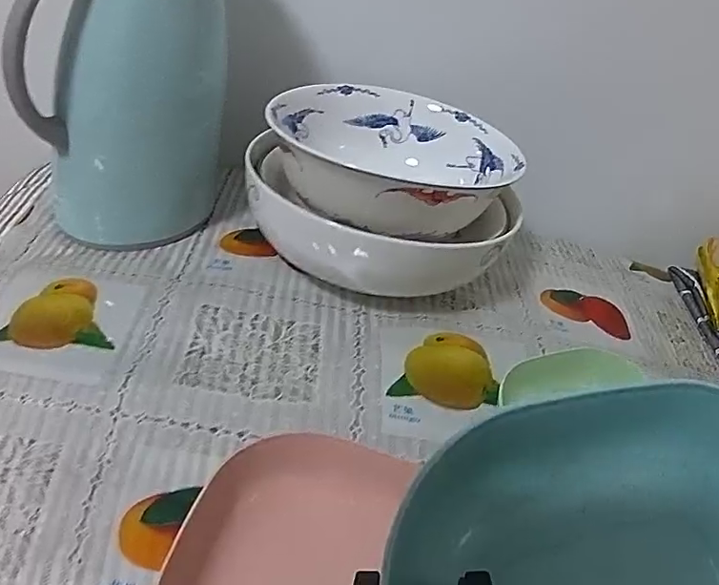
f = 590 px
Operator: Estimate the true distance between the point at (18, 37) and the point at (622, 167). Answer in cm. Digits only.
Robot: 50.3
Operator: I'm wondering how far the point at (159, 198) is from the point at (18, 578). Answer in cm. Digits only.
Robot: 26.1
Operator: Between the point at (18, 578) and the point at (352, 9), what's closest to the camera?
Robot: point at (18, 578)
Operator: How far back from the lens is the point at (122, 529) (cm)? Digits only.
Robot: 22.9
Operator: Checking: how far is the point at (159, 198) from my camera right now (cm)? Digits only.
Robot: 38.7
Operator: Camera-to-point at (622, 167) range (cm)? Digits only.
Robot: 51.9
Operator: Distance of the point at (638, 193) from the lens (cm)? Digits only.
Robot: 53.2
Operator: What depth does the camera see the point at (18, 37) at (cm)? Digits only.
Robot: 28.0
